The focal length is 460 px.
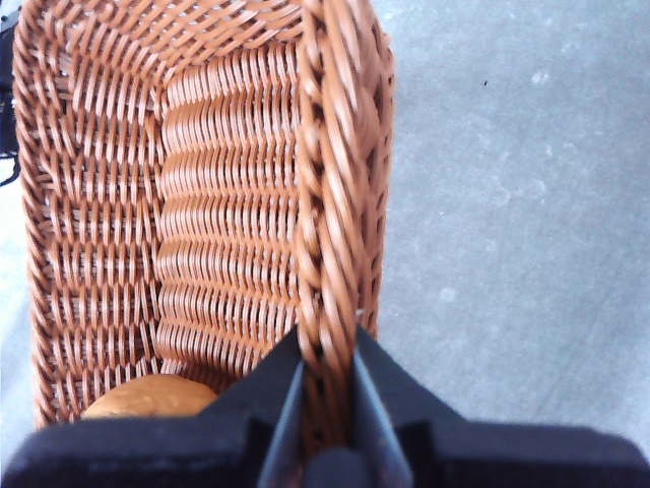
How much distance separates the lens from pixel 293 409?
9.6cm

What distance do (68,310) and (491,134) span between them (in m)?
0.307

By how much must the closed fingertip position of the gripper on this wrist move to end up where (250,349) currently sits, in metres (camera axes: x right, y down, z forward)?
(-0.036, 0.021, 0.067)

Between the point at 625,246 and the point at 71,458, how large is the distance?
0.334m

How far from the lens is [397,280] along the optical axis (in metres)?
0.353

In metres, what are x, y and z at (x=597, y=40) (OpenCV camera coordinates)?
(0.199, -0.153, 0.346)

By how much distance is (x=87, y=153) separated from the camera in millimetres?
231

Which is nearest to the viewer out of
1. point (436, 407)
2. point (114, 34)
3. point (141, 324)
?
point (436, 407)

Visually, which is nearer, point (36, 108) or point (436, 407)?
point (436, 407)

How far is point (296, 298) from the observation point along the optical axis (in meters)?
0.187

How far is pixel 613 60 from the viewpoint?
337 mm

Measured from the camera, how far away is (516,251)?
0.326m

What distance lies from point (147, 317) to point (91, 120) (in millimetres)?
105

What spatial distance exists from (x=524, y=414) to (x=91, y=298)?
10.51 inches

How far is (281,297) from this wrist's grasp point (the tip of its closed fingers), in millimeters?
62

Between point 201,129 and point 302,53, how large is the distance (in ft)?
0.436

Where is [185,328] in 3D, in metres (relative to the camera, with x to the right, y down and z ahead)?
(-0.074, 0.044, 0.231)

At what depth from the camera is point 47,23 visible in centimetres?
21.0

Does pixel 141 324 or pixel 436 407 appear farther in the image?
pixel 141 324

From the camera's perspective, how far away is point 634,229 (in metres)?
0.303

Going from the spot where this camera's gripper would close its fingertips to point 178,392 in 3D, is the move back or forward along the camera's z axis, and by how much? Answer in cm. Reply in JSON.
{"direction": "forward", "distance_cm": 6.1}

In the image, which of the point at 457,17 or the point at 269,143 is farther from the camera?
the point at 457,17

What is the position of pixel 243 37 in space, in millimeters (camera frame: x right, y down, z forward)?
(-40, -92, 206)

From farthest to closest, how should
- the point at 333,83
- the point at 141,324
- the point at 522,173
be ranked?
1. the point at 522,173
2. the point at 141,324
3. the point at 333,83

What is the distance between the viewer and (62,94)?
0.724 ft

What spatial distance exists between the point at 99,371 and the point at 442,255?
23.7 cm

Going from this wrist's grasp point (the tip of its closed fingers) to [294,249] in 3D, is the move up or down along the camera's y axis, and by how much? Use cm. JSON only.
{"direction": "up", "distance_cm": 2.3}
